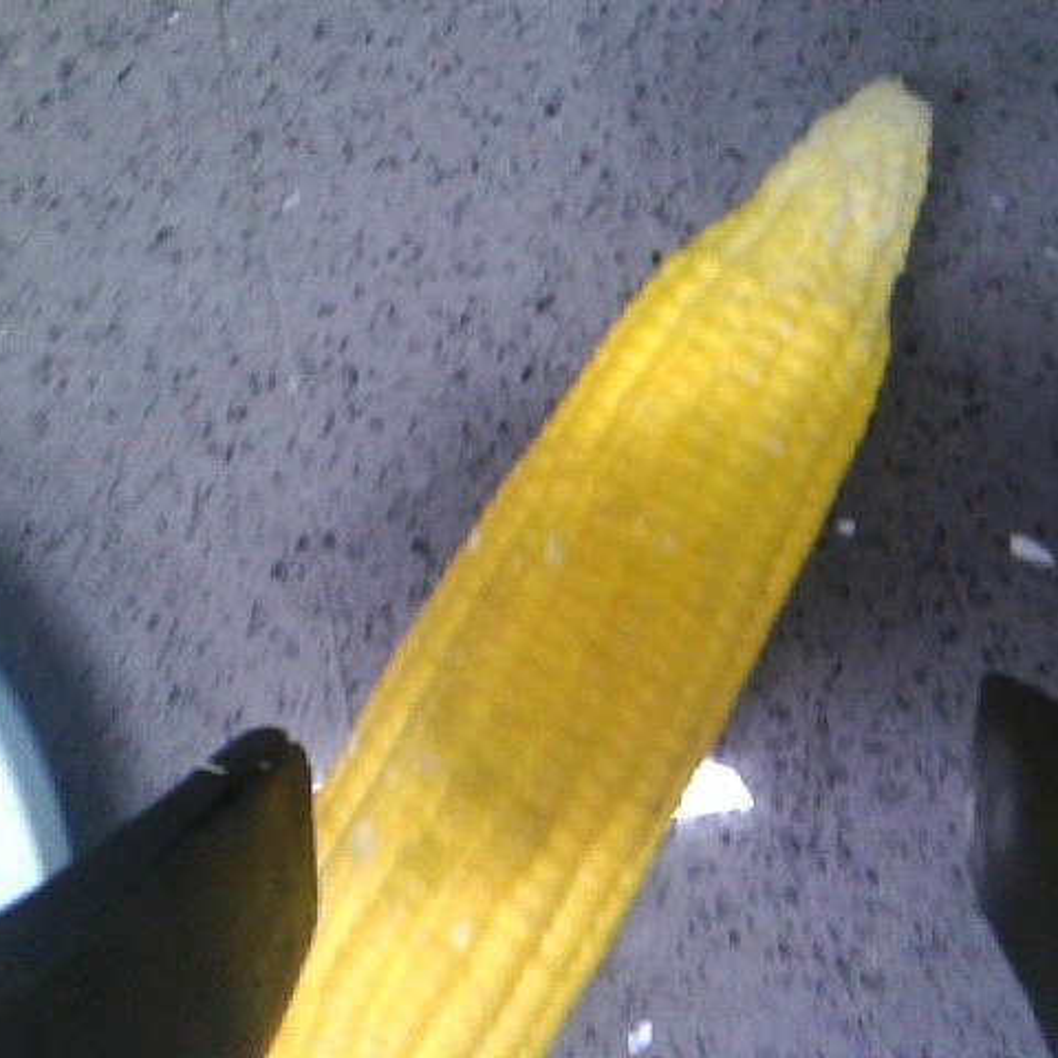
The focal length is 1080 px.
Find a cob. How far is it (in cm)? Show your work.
Location: (624, 594)
Edge pixels: (484, 517), (757, 657)
Span in the image = sqrt((757 - 484)^2 + (657 - 517)^2) = 307 px
True span: about 4.6 cm
Depth = focal length * true span / span in the image = 1080 * 4.6 / 307 = 16.2 cm
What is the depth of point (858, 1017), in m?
0.19
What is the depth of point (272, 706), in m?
0.20
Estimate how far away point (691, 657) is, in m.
0.15
